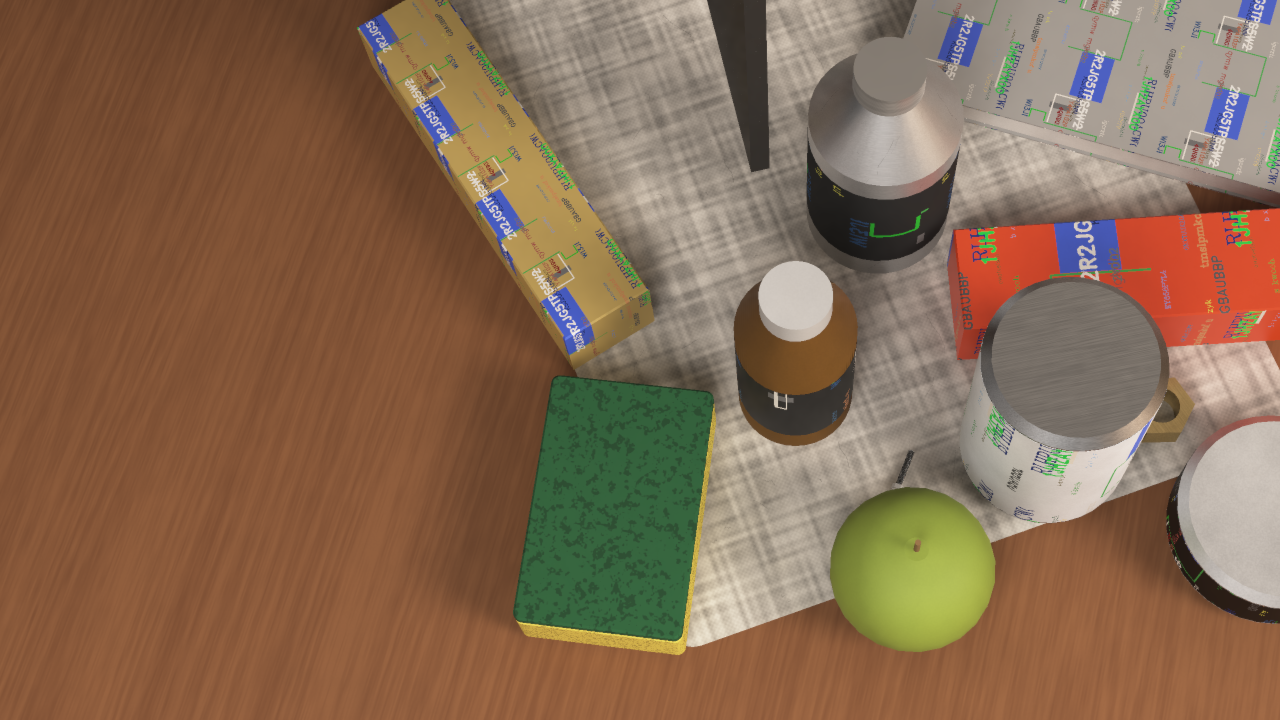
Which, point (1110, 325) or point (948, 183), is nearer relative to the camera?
point (1110, 325)

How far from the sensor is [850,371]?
0.82 meters

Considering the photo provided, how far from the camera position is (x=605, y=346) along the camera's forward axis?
88.6cm

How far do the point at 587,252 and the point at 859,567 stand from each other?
0.19 metres

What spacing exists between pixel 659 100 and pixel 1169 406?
0.926 feet

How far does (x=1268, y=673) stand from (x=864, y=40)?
0.35 m

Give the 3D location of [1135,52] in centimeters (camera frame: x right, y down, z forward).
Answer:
(23.5, -14.6, 90.9)

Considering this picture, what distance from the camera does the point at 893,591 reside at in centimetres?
78.0

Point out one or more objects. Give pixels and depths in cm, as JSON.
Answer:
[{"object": "box", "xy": [508, 178], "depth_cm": 88.3}, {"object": "bolt", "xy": [903, 470], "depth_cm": 85.6}]

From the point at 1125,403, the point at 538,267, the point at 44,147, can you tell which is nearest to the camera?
the point at 1125,403

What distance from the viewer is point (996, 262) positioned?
85.1 cm

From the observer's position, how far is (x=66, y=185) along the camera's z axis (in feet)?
3.10

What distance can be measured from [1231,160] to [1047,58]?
3.86 inches

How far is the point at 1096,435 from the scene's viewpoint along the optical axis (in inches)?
29.33

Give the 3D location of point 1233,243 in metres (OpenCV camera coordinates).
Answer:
(0.262, -0.051, 0.846)

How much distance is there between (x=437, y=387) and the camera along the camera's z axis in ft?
2.92

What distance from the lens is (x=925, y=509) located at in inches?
31.15

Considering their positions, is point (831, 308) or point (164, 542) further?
point (164, 542)
